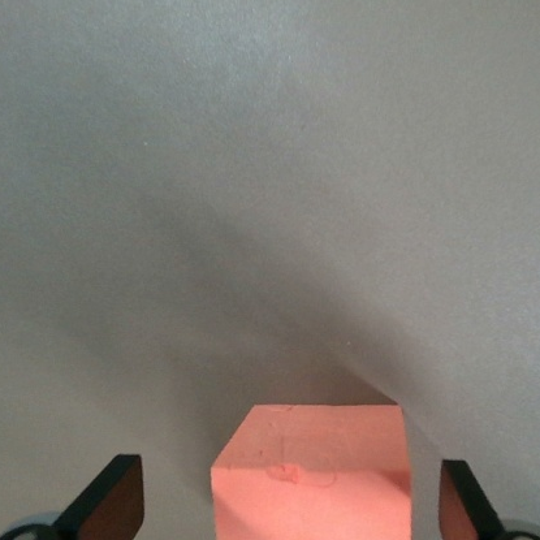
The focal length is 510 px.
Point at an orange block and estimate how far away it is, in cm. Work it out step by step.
Pixel: (310, 480)
Opposite edges: (215, 504), (410, 504)
Size in the image = 410 − 215 = 195 px
Physical size ≈ 5.9 cm
Distance = focal length × physical size ÷ size in the image = 510 × 5.9 ÷ 195 = 15.4 cm
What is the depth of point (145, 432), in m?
0.218
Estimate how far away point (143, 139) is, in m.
0.202
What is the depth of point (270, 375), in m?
0.207
